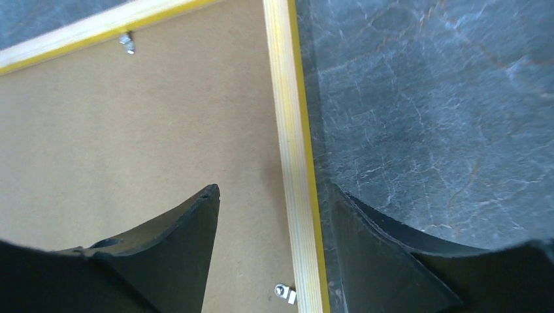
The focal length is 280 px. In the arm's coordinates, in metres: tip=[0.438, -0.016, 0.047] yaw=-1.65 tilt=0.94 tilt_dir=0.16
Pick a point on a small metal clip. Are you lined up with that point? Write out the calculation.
Small metal clip: at (285, 293)
Spot straight below the gripper: (290, 184)
Error right in the image ~ -0.004 m
Error up in the image ~ -0.071 m
Image right, in the arm's axes = (cos(yaw), sin(yaw)) = (cos(-1.65), sin(-1.65)) = (-0.079, -0.997)
Image up, in the arm's axes = (-sin(yaw), cos(yaw)) = (0.997, -0.079)
Move = error right * image right + error up * image up = -0.004 * (-0.079, -0.997) + (-0.071) * (0.997, -0.079) = (-0.070, 0.010) m
New position = tip + move = (0.438, -0.016) + (-0.070, 0.010) = (0.368, -0.006) m
Length of the move = sqrt((-0.070)**2 + 0.010**2) = 0.071 m
Lined up (within 0.02 m)? 0.071 >= 0.02, so no
